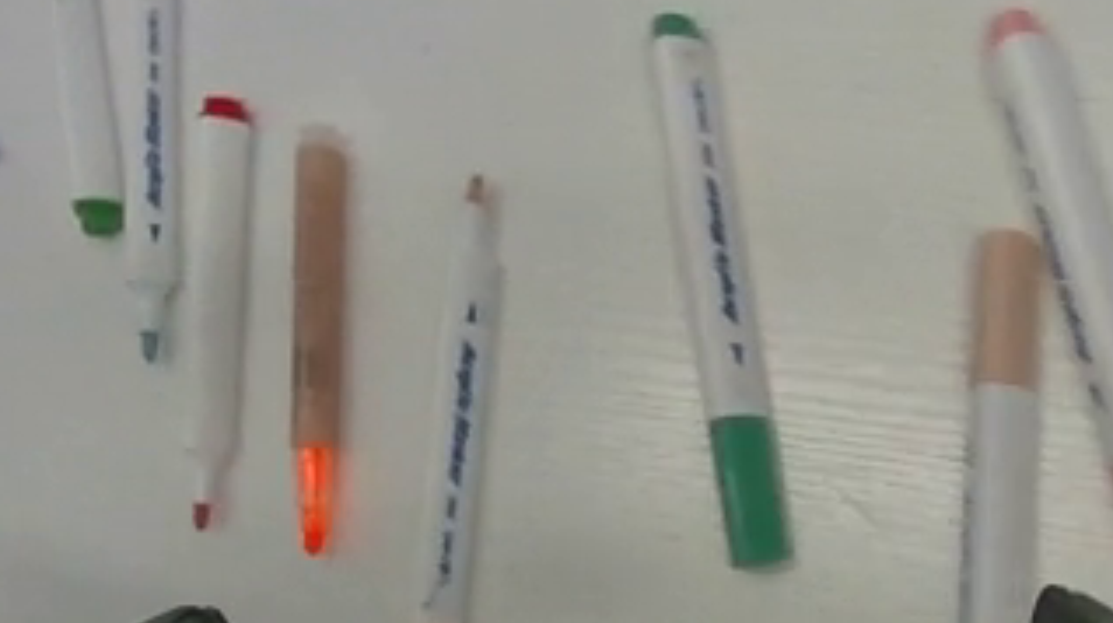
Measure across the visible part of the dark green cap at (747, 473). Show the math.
Physical size: about 3.1 cm
Opposite edges: (739, 418), (762, 567)
Size in pixels = sqrt((762 - 739)^2 + (567 - 418)^2) = 151 px
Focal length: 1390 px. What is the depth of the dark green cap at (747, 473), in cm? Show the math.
Depth = focal length * physical size / size in pixels = 1390 * 3.1 / 151 = 28.5 cm
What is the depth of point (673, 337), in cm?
30.0
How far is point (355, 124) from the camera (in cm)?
34.3
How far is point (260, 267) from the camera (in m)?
0.348
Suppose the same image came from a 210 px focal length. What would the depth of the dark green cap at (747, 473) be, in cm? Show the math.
Depth = focal length * physical size / size in pixels = 210 * 3.1 / 151 = 4.3 cm
